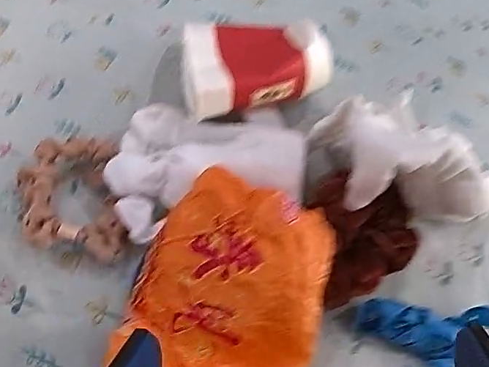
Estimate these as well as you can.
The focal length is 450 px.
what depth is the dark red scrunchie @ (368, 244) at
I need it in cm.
Maybe 23.1 centimeters.
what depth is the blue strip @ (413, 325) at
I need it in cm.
Maybe 22.4 centimeters.
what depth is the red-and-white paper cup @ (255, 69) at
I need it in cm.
Maybe 24.5 centimeters.
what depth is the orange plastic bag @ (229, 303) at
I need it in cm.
Maybe 19.1 centimeters.
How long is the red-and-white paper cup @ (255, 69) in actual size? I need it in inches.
About 3.6 inches.
